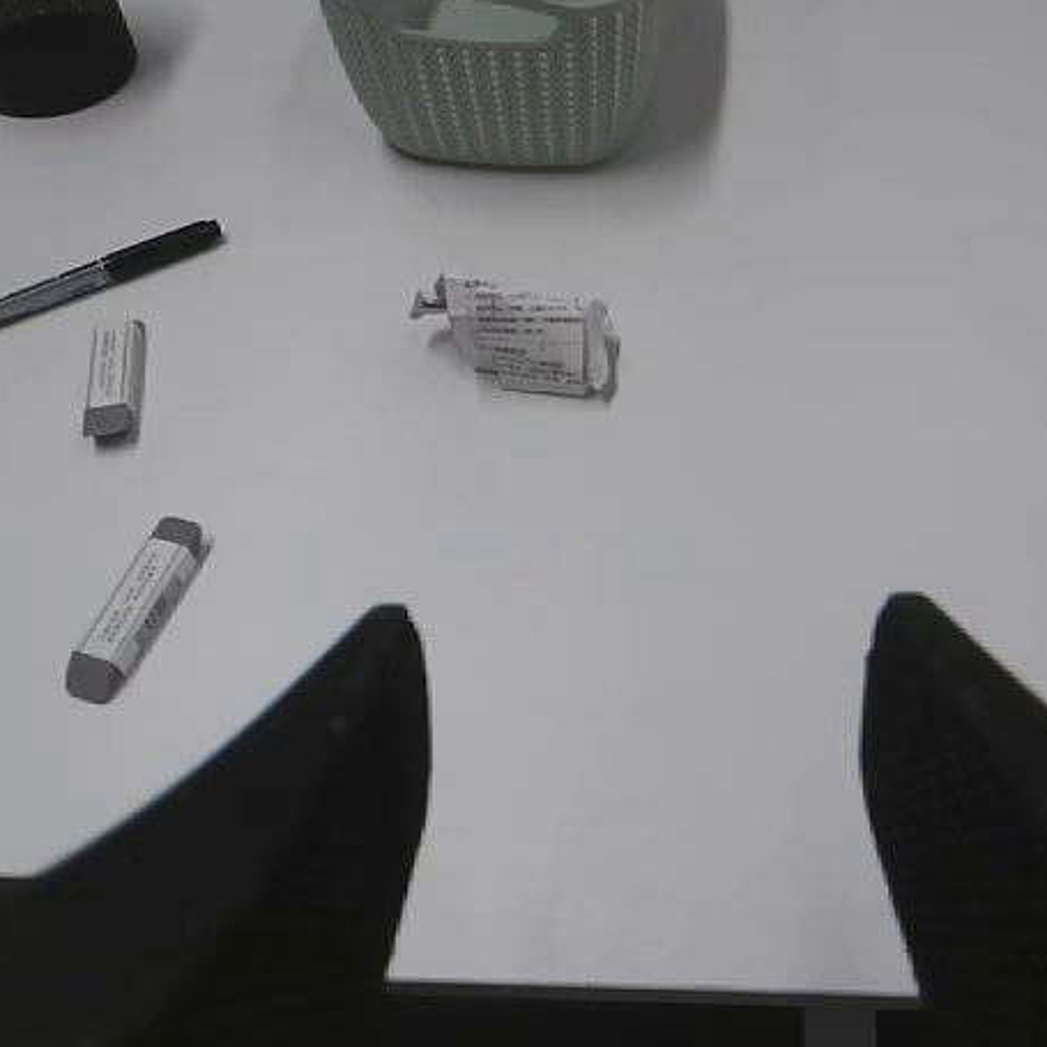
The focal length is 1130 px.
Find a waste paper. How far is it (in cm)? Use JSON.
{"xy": [525, 334], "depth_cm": 42.4}
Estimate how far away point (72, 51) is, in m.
0.532
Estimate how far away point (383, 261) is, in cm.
49.0
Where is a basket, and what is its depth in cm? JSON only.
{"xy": [500, 60], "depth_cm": 46.8}
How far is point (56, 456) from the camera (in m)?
0.424
